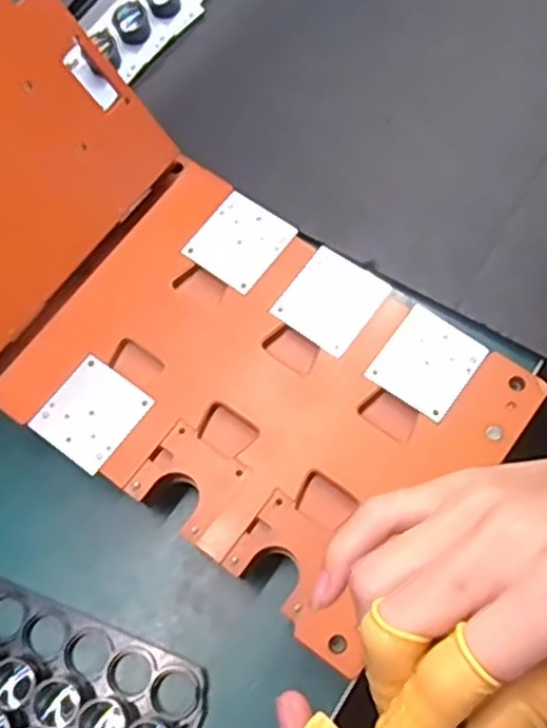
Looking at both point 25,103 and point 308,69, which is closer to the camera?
point 25,103

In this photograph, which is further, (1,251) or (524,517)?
(1,251)

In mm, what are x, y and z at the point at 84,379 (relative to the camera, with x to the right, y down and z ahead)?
(-95, 9, 381)

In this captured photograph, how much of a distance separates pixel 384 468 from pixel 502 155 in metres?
0.221

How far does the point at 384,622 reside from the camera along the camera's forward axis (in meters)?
0.213

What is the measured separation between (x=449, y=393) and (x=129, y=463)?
0.160 meters

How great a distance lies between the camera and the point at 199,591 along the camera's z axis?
14.67 inches

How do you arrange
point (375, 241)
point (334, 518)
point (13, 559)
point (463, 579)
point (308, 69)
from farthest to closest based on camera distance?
point (308, 69), point (375, 241), point (13, 559), point (334, 518), point (463, 579)

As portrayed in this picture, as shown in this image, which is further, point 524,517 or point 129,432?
point 129,432

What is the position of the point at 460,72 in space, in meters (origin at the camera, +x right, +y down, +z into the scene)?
(0.118, -0.183, 0.472)

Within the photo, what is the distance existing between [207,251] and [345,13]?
211 mm

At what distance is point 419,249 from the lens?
16.86 inches

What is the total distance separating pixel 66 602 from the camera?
1.224 ft

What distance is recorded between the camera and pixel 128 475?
1.181 feet

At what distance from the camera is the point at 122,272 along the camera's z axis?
1.315ft

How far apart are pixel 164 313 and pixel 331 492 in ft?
0.418

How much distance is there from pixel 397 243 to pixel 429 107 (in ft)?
0.329

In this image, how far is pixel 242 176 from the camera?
453 mm

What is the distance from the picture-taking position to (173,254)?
1.317ft

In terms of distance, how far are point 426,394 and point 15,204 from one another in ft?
0.718

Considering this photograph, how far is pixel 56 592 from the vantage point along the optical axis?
37.6cm

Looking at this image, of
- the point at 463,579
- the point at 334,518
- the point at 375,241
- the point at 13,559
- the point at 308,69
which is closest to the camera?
the point at 463,579

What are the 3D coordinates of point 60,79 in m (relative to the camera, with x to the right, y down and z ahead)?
(-0.100, -0.135, 0.366)
